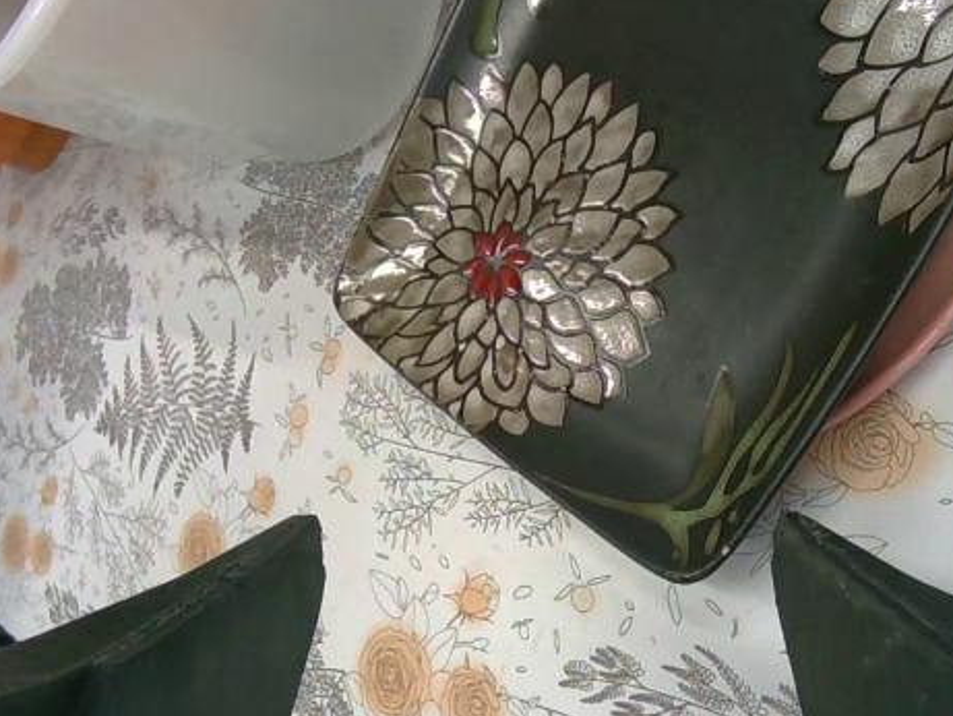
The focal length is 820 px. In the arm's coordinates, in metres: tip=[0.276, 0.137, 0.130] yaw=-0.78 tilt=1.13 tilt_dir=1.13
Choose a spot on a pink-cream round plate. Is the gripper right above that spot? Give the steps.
Pink-cream round plate: at (951, 276)
Spot straight below the gripper: (725, 540)
Gap right in the picture ≈ 0.056 m
Gap up in the picture ≈ 0.068 m
Picture right, in the arm's axes = (cos(yaw), sin(yaw)) = (cos(-0.78), sin(-0.78)) = (0.711, -0.703)
Picture up, in the arm's axes = (-sin(yaw), cos(yaw)) = (0.703, 0.711)
Move = gap right × picture right + gap up × picture up = 0.056 × (0.711, -0.703) + 0.068 × (0.703, 0.711) = (0.088, 0.009) m
Target = tip + move = (0.276, 0.137) + (0.088, 0.009) = (0.364, 0.146) m
Distance to move = √(0.088² + 0.009²) = 0.088 m
Lined up (within 0.02 m)? 0.088 ≥ 0.02, so no
